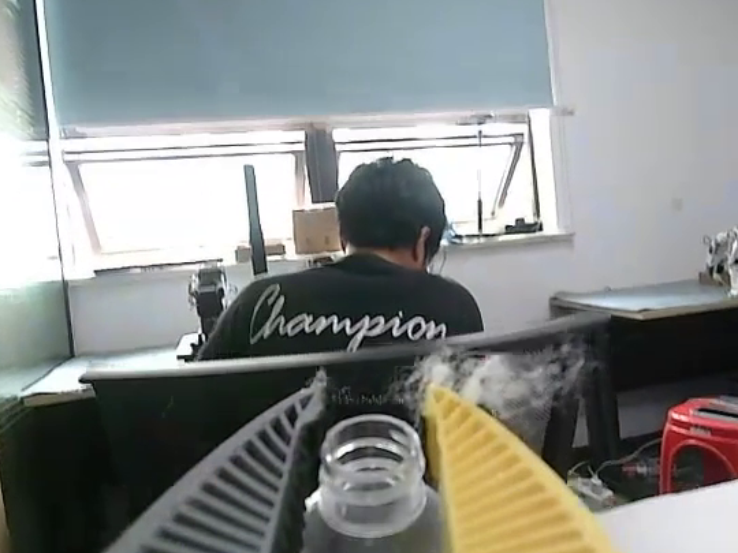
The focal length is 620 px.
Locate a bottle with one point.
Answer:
(372,479)

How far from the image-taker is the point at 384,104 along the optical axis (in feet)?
6.912

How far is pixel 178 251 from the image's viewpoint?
2.102 meters

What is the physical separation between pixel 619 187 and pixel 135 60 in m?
1.737

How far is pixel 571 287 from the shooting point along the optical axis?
2278mm

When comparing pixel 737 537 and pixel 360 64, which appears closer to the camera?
pixel 737 537

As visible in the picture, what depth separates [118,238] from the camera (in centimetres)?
206.5

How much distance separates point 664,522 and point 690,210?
2213 millimetres

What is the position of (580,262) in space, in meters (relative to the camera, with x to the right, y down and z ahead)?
(0.781, -0.051, 2.283)

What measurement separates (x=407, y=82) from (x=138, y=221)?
102.1cm

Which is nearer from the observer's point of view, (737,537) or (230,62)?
(737,537)

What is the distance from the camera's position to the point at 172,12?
6.404ft

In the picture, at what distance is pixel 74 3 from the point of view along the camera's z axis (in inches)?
74.84

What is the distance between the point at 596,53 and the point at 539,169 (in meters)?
0.476

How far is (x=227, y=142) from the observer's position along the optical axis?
211.7 cm

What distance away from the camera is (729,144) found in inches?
93.42

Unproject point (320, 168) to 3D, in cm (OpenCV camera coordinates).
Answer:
(-16.9, -37.6, 215.2)
